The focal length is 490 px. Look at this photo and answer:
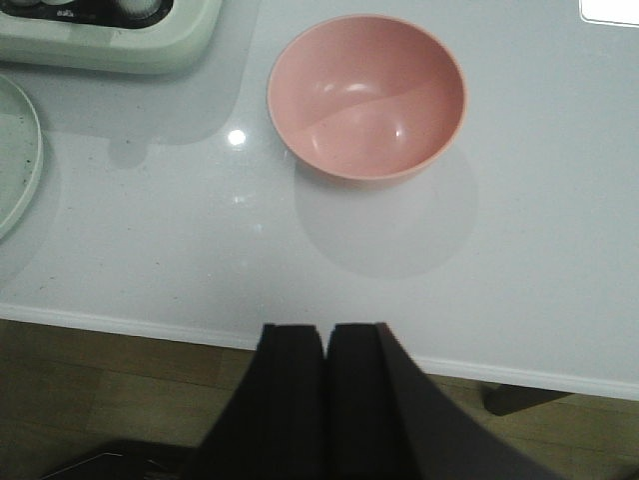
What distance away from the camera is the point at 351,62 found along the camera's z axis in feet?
1.266

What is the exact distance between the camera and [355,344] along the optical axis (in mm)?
101

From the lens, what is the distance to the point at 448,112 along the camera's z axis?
341 millimetres

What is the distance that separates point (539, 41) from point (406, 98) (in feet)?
0.469

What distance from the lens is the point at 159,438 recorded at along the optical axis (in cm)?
102.8

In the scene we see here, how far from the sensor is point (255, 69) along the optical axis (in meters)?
0.416

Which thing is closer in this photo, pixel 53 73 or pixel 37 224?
pixel 37 224

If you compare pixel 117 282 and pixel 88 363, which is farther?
pixel 88 363

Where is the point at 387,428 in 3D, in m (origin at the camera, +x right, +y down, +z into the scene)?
(0.011, 0.032, 0.078)

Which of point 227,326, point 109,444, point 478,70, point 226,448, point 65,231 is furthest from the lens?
point 109,444

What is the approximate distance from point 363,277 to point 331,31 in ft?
0.602

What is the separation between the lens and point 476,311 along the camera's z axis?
0.335 meters

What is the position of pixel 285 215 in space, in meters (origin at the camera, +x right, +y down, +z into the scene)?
(-0.023, -0.010, 0.365)

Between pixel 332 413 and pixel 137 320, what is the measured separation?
0.928 ft

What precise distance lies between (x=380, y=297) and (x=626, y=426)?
95.1cm

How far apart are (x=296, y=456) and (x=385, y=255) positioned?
0.941 feet

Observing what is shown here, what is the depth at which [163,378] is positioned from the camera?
1072 mm

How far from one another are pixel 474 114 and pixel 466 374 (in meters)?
0.202

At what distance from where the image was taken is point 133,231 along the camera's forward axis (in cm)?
36.2

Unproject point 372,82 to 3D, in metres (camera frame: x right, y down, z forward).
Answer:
(0.045, -0.115, 0.389)

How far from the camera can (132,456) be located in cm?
98.7

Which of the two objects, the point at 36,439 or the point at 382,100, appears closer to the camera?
the point at 382,100

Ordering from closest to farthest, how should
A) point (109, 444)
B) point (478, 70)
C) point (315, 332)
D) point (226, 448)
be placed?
point (226, 448), point (315, 332), point (478, 70), point (109, 444)
